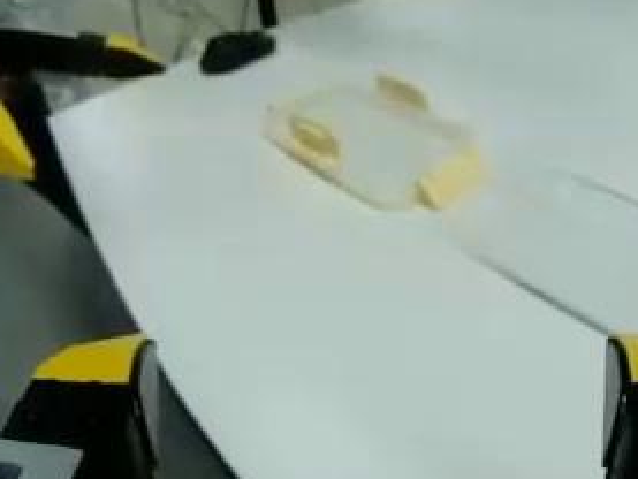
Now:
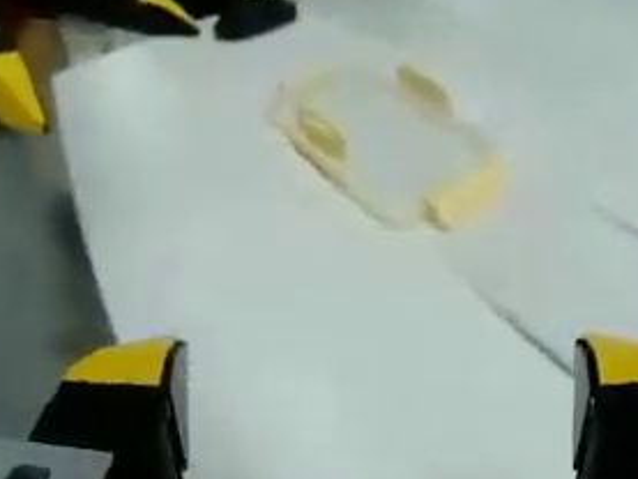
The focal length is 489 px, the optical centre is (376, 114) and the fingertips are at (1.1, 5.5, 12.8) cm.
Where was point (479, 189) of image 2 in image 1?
[464, 172]
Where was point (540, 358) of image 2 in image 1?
[541, 305]
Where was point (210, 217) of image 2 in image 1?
[218, 222]
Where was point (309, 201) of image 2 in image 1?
[306, 200]
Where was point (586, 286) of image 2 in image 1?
[578, 245]
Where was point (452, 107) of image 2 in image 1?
[430, 105]
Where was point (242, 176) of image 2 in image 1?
[244, 183]
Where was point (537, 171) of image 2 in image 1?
[516, 153]
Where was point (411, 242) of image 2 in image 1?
[406, 223]
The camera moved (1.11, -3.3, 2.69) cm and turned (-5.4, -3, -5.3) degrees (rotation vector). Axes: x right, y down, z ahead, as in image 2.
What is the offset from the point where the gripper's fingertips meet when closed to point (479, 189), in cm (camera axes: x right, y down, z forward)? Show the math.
Match in image 1: (464, 172)
Lens distortion: small
Without the rotation = (464, 172) rotated by (5.4, 3, 5.3) degrees = (486, 135)
Disparity in y = 135 - 189 = -54 px
Pixels from centre = 135 - 114 = 21 px
Depth = (focal length × move down - pixels from centre × move ahead) / disparity = (489 × (-3.3) - 21 × 2.69) / (-54) = (-1613.7 - 56.49) / (-54) = -1670.19 / (-54) = 30.9 cm
Right of the camera ≈ 6.6 cm
Down from the camera ≈ 4.9 cm
Offset = (right, down, depth) - fingertips = (6.6, 4.9, 30.9) - (1.1, 5.5, 12.8) = (5.5, -0.6, 18.1) cm
If I closed now, would that point be between the fingertips? no
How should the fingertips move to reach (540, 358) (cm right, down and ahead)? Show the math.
Match in image 1: (541, 305)
Lens distortion: too large to triangulate
Depth ≈ 21.1 cm
Right of the camera ≈ 8.1 cm
Down from the camera ≈ 12.1 cm
Offset = (right, down, depth) - fingertips = (8.1, 12.1, 21.1) - (1.1, 5.5, 12.8) = (7.0, 6.6, 8.3) cm
If I closed now, would that point be between the fingertips? no
